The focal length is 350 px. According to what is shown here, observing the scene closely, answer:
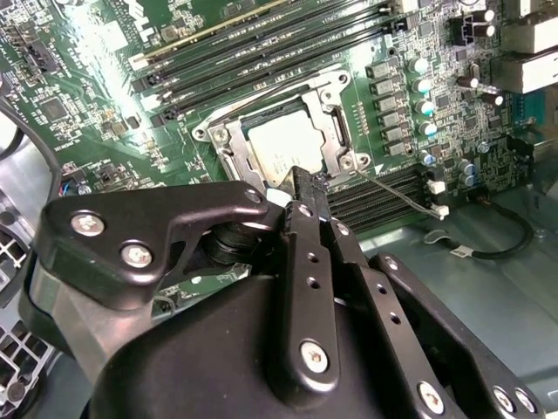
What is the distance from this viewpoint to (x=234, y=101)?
20.7 centimetres

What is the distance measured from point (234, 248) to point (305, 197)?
0.143 feet

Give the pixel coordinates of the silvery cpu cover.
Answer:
(336, 131)

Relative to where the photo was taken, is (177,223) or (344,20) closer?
(177,223)

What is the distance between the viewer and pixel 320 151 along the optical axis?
0.222 metres

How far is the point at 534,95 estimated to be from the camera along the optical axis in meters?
0.211

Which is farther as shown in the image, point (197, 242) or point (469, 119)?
point (469, 119)

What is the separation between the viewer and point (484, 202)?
24.0 cm

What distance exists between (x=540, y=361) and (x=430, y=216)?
121 millimetres

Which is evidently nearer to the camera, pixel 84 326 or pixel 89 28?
pixel 84 326

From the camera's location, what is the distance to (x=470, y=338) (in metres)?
0.097

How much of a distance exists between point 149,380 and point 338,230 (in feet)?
0.302

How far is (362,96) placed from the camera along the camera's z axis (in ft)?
0.702

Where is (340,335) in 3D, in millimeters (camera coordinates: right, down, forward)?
(15, 30, 82)

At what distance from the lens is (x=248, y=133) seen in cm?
21.3

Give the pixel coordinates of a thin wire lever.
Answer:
[396, 193]

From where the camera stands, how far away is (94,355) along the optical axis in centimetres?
6.5

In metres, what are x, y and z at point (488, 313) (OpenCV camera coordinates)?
(0.113, 0.057, 0.184)

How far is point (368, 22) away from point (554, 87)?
11.7 cm
